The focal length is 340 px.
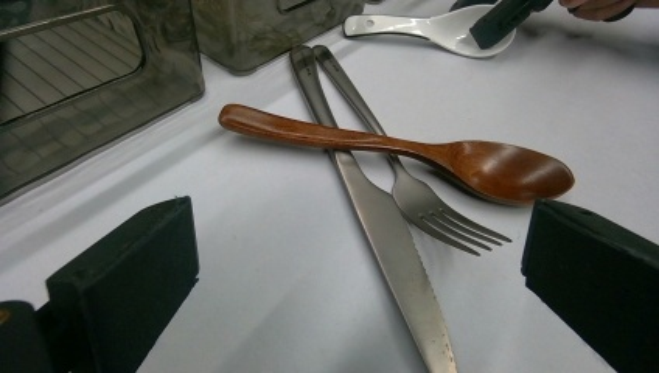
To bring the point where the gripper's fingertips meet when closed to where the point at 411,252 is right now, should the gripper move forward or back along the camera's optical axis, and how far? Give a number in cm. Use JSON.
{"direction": "forward", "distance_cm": 3.4}

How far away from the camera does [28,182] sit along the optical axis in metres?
0.149

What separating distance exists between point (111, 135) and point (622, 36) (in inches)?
17.82

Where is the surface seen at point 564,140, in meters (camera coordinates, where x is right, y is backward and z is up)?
(0.153, -0.218, 0.030)

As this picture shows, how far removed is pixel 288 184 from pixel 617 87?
28.2 cm

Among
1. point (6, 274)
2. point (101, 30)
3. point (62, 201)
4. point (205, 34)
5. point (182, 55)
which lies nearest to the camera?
point (6, 274)

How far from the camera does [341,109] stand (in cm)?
21.3

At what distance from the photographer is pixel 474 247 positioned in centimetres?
15.7

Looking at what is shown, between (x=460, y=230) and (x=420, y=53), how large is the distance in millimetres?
169

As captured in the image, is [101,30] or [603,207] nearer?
[603,207]

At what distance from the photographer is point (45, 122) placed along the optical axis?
0.461ft

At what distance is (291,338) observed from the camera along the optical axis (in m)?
0.125

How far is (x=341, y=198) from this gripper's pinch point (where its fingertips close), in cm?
5.5

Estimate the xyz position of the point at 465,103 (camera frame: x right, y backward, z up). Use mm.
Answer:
(94, -233, 58)

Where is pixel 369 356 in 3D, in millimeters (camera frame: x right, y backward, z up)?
(14, -123, -62)

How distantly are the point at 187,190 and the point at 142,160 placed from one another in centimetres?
3.2

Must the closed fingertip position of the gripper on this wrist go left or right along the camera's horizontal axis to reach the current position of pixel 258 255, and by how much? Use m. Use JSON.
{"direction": "left", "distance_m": 0.040}

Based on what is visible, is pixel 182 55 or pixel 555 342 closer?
pixel 555 342

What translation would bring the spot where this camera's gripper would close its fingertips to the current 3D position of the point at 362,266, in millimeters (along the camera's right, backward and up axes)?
(5, -32, -27)

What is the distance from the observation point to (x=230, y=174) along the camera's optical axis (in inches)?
6.72

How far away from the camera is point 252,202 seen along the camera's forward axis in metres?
0.161

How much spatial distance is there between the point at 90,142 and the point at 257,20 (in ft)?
0.376

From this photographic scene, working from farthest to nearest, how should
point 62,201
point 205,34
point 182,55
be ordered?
point 205,34, point 182,55, point 62,201

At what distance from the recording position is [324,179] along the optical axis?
0.575 ft

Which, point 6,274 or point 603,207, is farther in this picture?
point 603,207

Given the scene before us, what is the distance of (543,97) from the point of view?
249mm

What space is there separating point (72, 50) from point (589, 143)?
1.122ft
